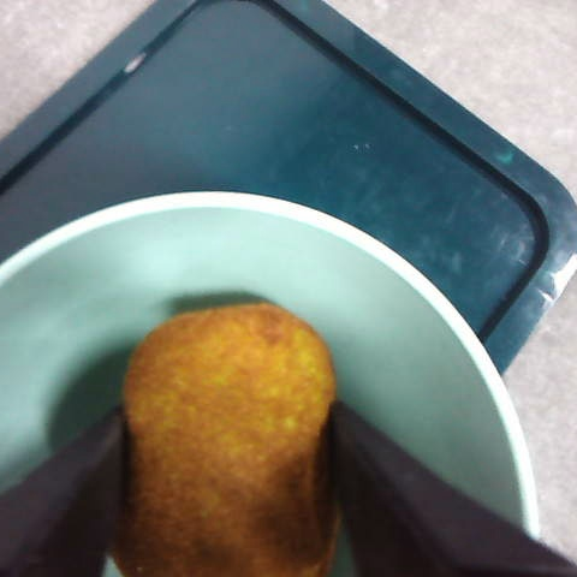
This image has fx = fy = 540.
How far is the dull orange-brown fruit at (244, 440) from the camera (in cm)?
11.0
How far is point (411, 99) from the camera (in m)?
0.19
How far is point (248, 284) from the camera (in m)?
0.14
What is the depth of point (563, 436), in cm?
16.5
